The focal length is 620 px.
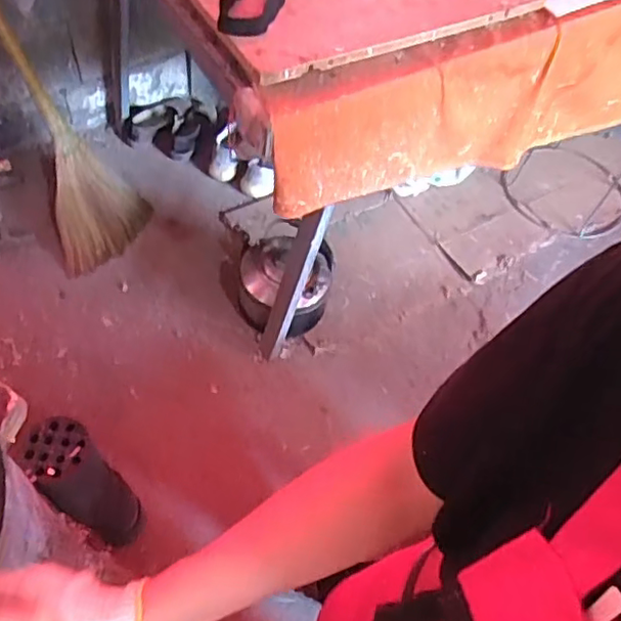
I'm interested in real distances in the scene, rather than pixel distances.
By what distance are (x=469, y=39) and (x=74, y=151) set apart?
1.09 m

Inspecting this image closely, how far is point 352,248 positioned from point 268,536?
142.8 centimetres

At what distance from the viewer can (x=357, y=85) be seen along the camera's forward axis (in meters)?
0.93

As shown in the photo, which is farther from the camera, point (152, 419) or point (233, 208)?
point (233, 208)

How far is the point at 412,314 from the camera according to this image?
1760mm

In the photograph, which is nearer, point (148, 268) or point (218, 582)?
point (218, 582)

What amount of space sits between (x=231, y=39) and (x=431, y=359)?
3.497 feet

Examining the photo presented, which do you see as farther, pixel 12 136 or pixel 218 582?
pixel 12 136

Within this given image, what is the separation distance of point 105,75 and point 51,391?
1000 mm

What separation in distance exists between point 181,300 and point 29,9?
0.82 metres

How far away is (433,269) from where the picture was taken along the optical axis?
1.82m

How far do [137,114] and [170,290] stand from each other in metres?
0.68

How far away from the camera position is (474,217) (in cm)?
202.1

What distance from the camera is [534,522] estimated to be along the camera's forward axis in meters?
0.28

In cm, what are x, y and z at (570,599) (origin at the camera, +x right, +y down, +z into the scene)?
(10.6, 12.0, 25.8)

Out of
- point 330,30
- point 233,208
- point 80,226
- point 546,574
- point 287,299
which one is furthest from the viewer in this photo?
point 233,208

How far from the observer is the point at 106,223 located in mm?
1732

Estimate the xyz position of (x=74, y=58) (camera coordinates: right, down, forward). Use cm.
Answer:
(-68.8, -72.4, 176.4)

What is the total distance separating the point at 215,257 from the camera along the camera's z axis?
5.917ft

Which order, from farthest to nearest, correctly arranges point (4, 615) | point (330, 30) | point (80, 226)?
point (80, 226)
point (330, 30)
point (4, 615)

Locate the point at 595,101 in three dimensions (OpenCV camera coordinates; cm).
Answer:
(60.6, -44.5, 140.1)

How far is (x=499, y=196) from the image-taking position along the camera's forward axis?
2.04m

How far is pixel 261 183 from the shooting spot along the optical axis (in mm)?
1885
